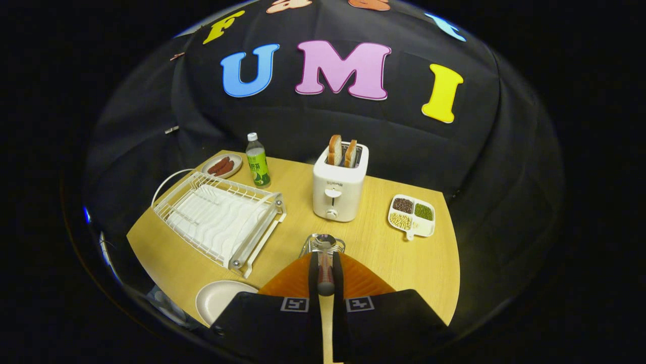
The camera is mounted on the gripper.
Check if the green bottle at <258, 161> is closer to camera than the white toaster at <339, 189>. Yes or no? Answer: No
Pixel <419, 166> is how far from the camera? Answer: Maybe 25.6 in.
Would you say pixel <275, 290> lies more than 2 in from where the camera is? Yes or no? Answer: Yes
